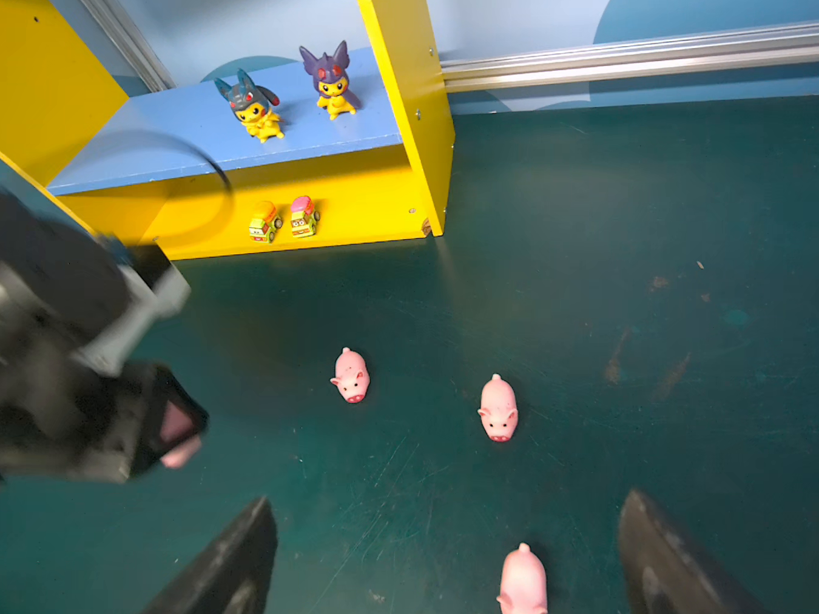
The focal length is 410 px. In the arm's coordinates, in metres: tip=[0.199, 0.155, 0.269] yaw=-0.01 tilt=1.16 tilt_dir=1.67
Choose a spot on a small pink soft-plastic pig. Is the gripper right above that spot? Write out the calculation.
Small pink soft-plastic pig: pixel (525, 577)
Spot straight below the gripper: (519, 604)
Offset right in the image ≈ 0.006 m
Offset up in the image ≈ 0.014 m
Image right, in the arm's axes = (cos(yaw), sin(yaw)) = (cos(-0.01), sin(-0.01)) = (1.000, -0.010)
Image up, in the arm's axes = (-sin(yaw), cos(yaw)) = (0.010, 1.000)
Move = offset right · image right + offset up · image up = 0.006 · (1.000, -0.010) + 0.014 · (0.010, 1.000) = (0.006, 0.014) m
Target = tip + move = (0.199, 0.155) + (0.006, 0.014) = (0.205, 0.169) m
Length of the move = √(0.006² + 0.014²) = 0.015 m
Lined up (within 0.02 m)? 0.015 < 0.02, so yes
